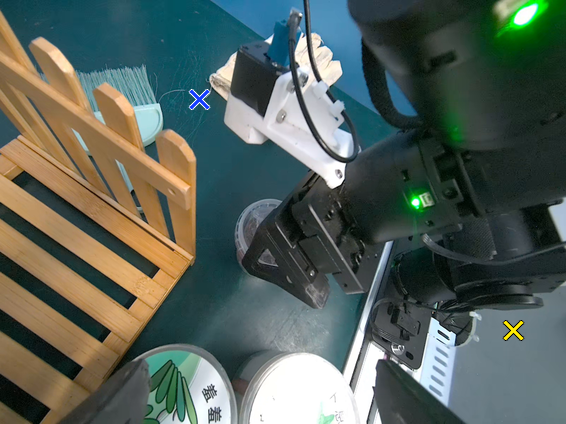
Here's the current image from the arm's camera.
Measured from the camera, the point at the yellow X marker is 0.35 m away.
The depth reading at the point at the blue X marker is 0.33 m.
